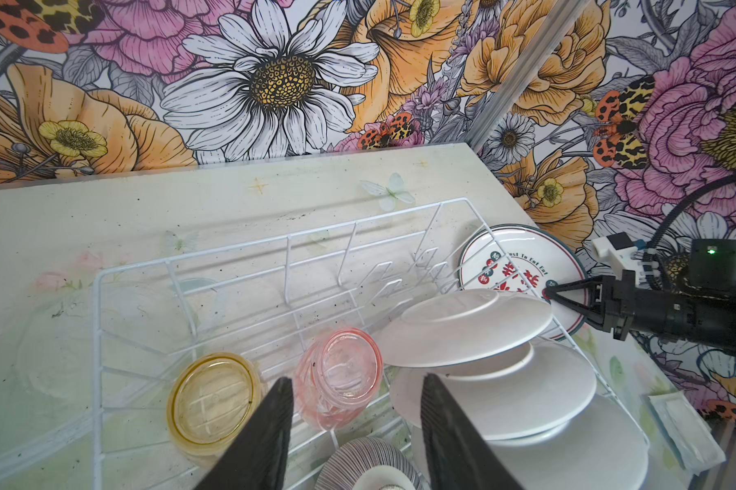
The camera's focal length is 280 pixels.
The remaining forward travel before the fingers are even with the dish rack @ (250, 298) is 22.8 cm.
Seen from the wrist camera, the pink tumbler @ (340, 366) is offset from the fingertips by 1.4 cm to the left.
Depth-wise, along the approach, the pink tumbler @ (340, 366) lies in front of the fingers by 10.5 cm.
To line the gripper up with the dish rack @ (250, 298), it needs to move 13.8 cm to the left.
